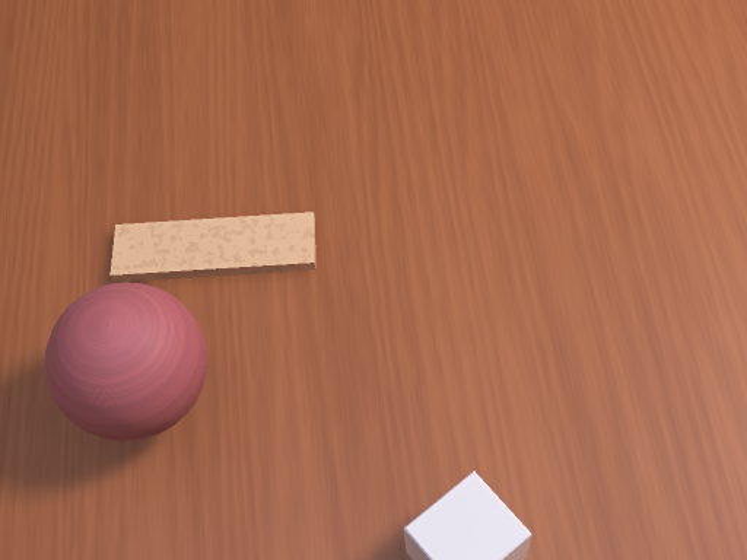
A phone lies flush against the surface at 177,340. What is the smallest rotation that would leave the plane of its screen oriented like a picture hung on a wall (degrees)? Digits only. 38
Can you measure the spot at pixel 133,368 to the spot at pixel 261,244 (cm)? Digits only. 11.1
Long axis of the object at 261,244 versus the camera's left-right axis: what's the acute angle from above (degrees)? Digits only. 2
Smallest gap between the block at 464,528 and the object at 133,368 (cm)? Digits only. 10.3
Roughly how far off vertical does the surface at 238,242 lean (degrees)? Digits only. 90
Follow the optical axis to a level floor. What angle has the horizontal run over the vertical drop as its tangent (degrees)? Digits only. 31
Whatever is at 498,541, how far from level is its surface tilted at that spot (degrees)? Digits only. 0
